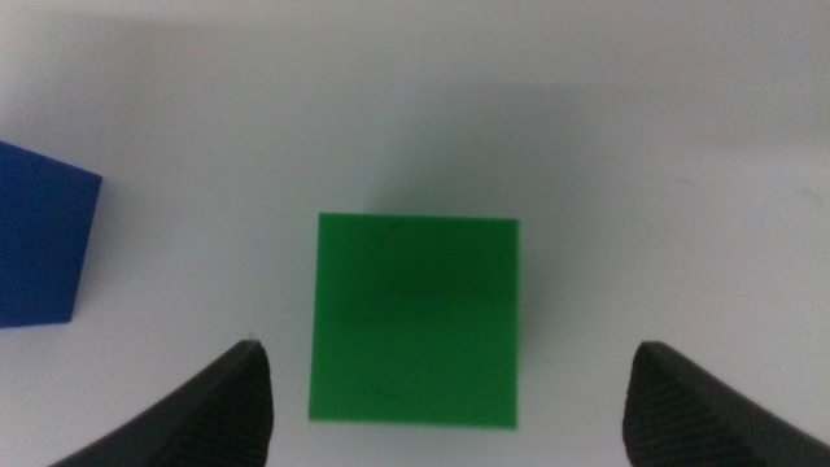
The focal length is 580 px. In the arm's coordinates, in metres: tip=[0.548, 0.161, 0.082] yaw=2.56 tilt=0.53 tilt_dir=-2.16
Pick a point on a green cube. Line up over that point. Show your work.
Green cube: at (413, 356)
Where the gripper would land: (438, 386)
Gap right in the picture ≈ -0.006 m
Gap up in the picture ≈ 0.008 m
Picture right, in the arm's axes = (cos(yaw), sin(yaw)) = (cos(2.56), sin(2.56)) = (-0.836, 0.549)
Picture up, in the arm's axes = (-sin(yaw), cos(yaw)) = (-0.549, -0.836)
Move = gap right × picture right + gap up × picture up = -0.006 × (-0.836, 0.549) + 0.008 × (-0.549, -0.836) = (0.001, -0.010) m
Goal = tip + move = (0.548, 0.161) + (0.001, -0.010) = (0.549, 0.151) m
Length of the move = √(0.001² + (-0.010)²) = 0.010 m
Lined up to begin with (within 0.02 m)? 0.010 < 0.02, so yes
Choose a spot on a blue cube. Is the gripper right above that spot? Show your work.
Blue cube: at (47, 188)
Where the gripper would land: (438, 386)
Gap right in the picture ≈ -0.111 m
Gap up in the picture ≈ 0.054 m
Picture right, in the arm's axes = (cos(yaw), sin(yaw)) = (cos(2.56), sin(2.56)) = (-0.836, 0.549)
Picture up, in the arm's axes = (-sin(yaw), cos(yaw)) = (-0.549, -0.836)
Move = gap right × picture right + gap up × picture up = -0.111 × (-0.836, 0.549) + 0.054 × (-0.549, -0.836) = (0.063, -0.106) m
Goal = tip + move = (0.548, 0.161) + (0.063, -0.106) = (0.611, 0.055) m
Length of the move = √(0.063² + (-0.106)²) = 0.123 m
Lined up (within 0.02 m)? 0.123 ≥ 0.02, so no
